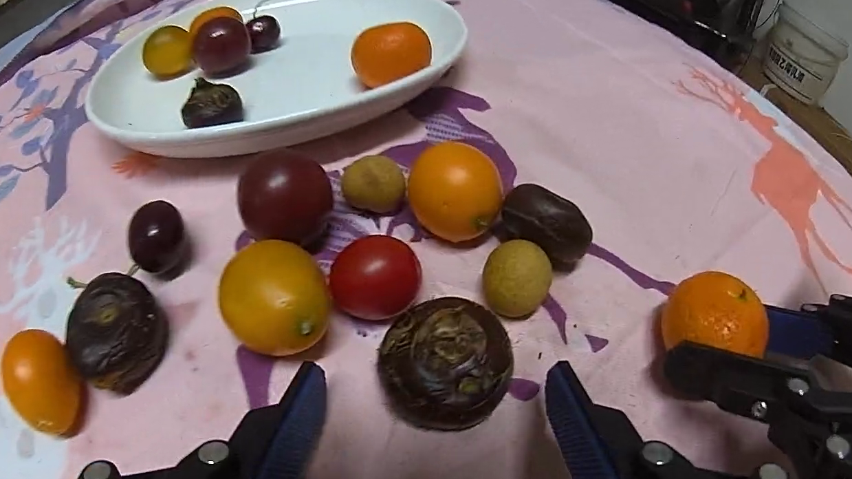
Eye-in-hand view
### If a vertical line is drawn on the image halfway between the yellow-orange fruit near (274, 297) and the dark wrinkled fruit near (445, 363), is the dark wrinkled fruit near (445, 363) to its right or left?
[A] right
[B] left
A

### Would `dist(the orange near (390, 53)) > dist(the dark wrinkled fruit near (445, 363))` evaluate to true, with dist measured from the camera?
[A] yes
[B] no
A

